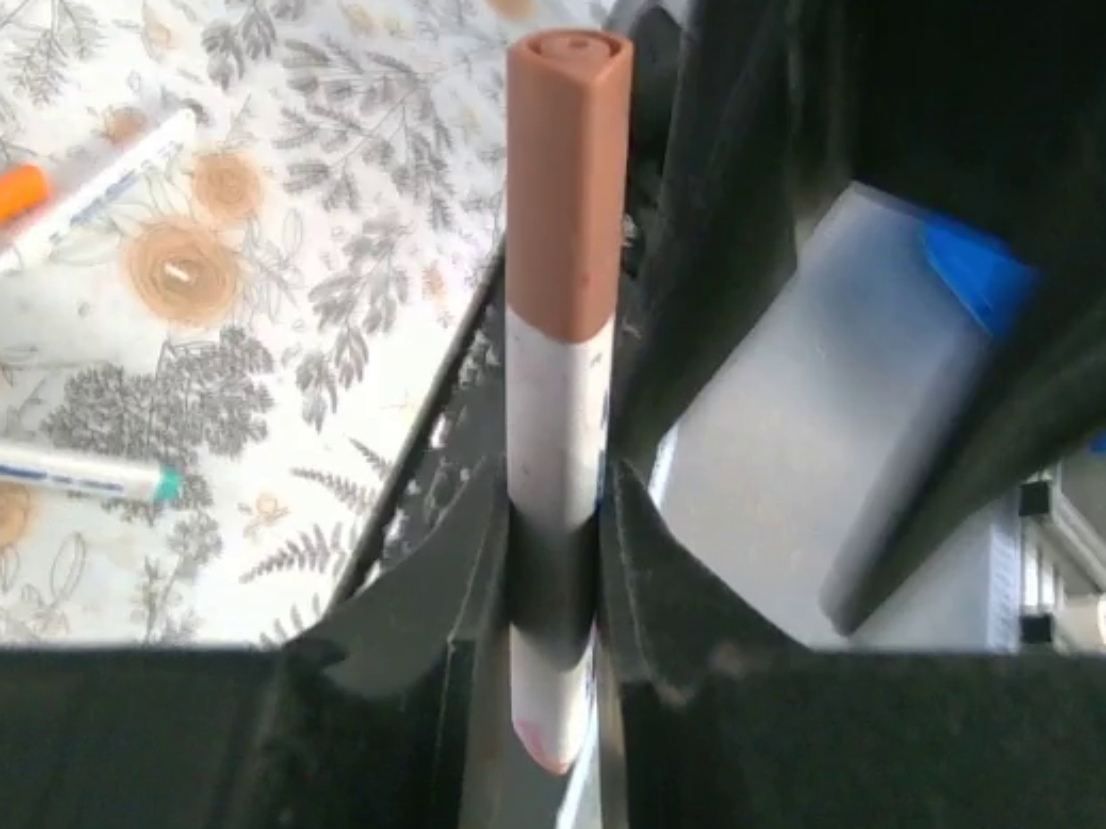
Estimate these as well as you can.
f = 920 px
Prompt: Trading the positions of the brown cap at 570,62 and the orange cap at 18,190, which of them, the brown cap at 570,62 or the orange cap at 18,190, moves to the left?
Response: the brown cap

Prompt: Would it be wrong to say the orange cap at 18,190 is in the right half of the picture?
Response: yes

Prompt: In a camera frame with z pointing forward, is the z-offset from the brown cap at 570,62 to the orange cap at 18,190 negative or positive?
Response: positive

